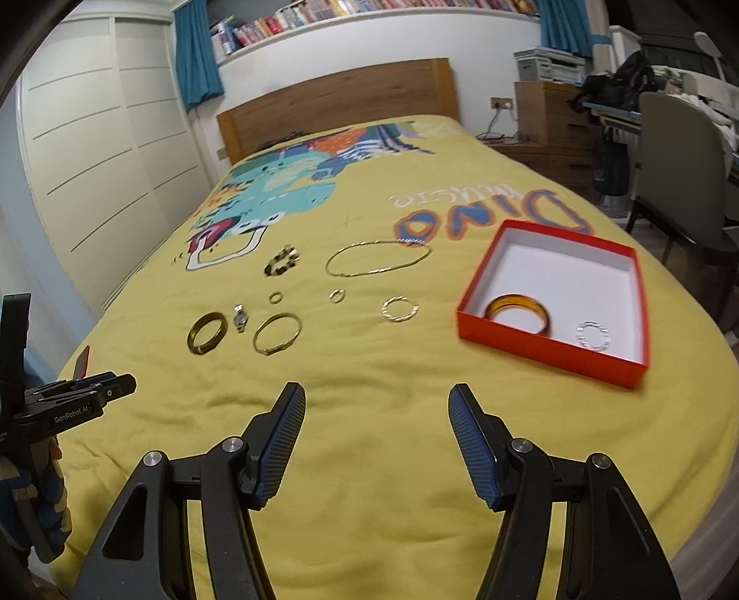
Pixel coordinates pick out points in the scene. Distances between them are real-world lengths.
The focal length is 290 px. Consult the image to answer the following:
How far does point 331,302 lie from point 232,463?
309 mm

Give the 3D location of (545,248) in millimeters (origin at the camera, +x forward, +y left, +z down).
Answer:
(355, -251, -78)

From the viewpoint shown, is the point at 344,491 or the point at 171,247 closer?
the point at 344,491

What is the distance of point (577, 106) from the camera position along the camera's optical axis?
996 millimetres

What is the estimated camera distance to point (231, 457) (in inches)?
2.50

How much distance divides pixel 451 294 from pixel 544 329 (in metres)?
0.119

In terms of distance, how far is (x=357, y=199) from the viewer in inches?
25.55

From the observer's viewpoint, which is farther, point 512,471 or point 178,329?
point 178,329

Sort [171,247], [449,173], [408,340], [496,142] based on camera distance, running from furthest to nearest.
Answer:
1. [496,142]
2. [171,247]
3. [449,173]
4. [408,340]

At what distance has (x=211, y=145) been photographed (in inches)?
66.61

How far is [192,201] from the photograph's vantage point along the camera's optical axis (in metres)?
1.640

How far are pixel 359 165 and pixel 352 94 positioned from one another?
96.7 centimetres

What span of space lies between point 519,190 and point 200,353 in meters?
0.675

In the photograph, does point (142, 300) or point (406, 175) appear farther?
point (406, 175)

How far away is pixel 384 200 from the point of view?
1.994 ft

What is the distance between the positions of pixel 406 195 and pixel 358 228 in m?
0.177

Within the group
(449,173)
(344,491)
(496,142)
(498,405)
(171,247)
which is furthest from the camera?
(496,142)

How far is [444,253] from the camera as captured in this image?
40.4 cm

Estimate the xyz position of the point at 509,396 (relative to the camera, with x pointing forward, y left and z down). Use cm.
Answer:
(21.5, -11.9, 8.2)

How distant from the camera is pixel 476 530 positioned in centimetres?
13.7

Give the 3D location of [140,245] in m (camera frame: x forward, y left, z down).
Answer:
(1.157, 1.217, -0.307)

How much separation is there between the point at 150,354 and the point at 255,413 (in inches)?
11.42

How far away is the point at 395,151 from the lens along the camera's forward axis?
3.515 ft
